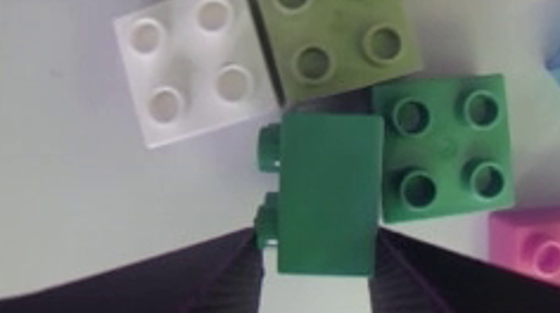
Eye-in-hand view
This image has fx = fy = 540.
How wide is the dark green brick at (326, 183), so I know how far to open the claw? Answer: around 0.8 inches
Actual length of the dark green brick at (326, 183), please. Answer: around 1.2 inches
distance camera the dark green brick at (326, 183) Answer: around 3.9 inches
